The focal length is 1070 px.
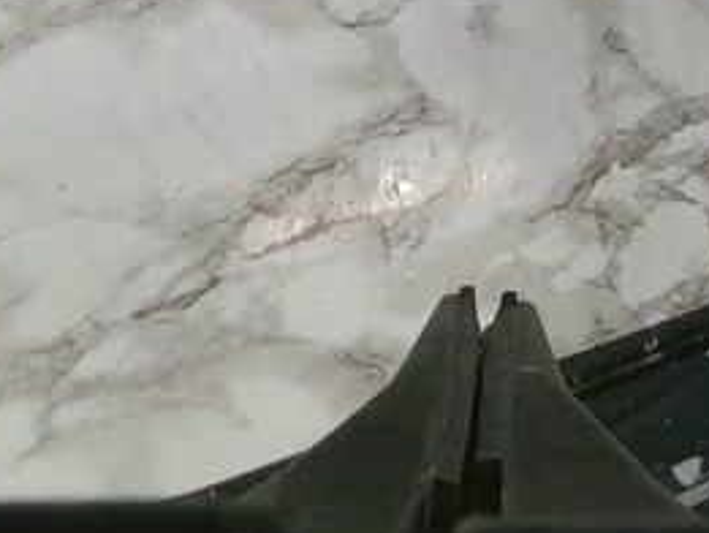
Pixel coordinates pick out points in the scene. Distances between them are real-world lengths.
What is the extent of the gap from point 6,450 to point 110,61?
0.127m

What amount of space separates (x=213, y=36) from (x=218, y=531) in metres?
0.334

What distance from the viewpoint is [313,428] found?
1.317 feet

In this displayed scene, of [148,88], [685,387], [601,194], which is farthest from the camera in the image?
[685,387]

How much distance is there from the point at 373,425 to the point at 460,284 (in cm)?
31.3

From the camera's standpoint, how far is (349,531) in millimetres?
75

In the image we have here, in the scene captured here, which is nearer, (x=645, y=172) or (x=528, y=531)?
(x=528, y=531)

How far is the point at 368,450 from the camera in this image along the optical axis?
0.094 metres

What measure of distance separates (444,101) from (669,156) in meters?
0.110

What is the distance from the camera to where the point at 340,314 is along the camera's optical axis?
1.300 feet

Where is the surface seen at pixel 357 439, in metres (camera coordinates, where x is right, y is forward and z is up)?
(0.001, 0.098, -0.015)

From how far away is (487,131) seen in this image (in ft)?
1.321

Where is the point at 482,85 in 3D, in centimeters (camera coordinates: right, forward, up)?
(4.9, 39.8, 6.8)

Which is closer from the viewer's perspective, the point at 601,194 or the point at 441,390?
the point at 441,390

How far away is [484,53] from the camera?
0.396m

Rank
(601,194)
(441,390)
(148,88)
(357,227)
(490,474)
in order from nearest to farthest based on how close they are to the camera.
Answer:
(490,474) < (441,390) < (148,88) < (357,227) < (601,194)

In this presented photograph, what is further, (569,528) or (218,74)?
(218,74)

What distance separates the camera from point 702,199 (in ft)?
1.470

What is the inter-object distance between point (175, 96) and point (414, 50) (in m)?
0.087

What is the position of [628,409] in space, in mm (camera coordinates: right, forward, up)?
(119, 456, -62)

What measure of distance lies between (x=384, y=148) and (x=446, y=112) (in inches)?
1.10

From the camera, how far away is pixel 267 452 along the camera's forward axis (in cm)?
39.6

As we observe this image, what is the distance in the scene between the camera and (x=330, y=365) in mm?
398
